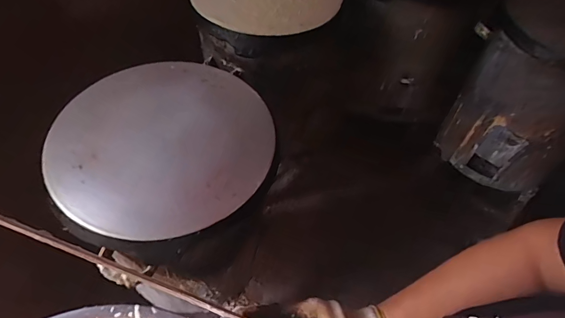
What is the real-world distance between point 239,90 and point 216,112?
0.077 m

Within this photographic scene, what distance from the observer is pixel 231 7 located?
3.008 feet

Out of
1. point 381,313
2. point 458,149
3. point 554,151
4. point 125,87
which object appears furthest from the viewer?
point 458,149

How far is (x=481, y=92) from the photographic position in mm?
1128

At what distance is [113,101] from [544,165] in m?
1.205

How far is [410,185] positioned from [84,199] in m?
1.282

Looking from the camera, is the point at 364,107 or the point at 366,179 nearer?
the point at 364,107

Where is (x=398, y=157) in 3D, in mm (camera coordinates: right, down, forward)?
(463, -7, 1491)

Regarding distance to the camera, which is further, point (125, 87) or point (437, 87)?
point (437, 87)

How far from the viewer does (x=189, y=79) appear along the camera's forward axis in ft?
2.399

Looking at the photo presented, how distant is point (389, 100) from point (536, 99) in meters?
0.435

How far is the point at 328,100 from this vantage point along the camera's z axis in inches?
49.66

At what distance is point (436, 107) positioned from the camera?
53.39 inches

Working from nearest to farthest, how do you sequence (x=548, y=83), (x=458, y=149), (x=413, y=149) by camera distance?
(x=548, y=83)
(x=458, y=149)
(x=413, y=149)

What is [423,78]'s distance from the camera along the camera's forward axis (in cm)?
124.3

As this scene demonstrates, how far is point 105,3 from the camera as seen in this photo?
1212mm

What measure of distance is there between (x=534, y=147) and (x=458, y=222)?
0.553m

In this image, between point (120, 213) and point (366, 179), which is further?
point (366, 179)

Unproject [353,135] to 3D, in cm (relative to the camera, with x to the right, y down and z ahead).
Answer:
(27.4, -8.9, 143.1)

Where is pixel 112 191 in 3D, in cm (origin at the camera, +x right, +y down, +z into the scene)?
(-26.6, 5.2, 57.7)

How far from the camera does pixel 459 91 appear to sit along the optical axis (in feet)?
4.263

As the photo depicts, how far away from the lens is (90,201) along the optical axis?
56.5cm

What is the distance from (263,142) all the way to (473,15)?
914mm
